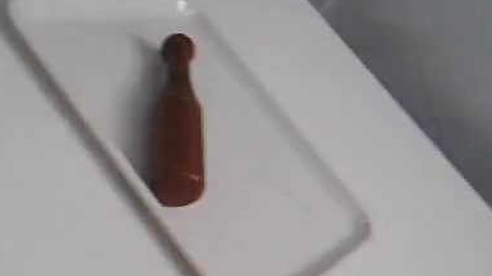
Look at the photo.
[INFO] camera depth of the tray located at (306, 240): 433 millimeters
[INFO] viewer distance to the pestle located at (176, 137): 366 millimeters
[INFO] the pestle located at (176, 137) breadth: 31 millimeters
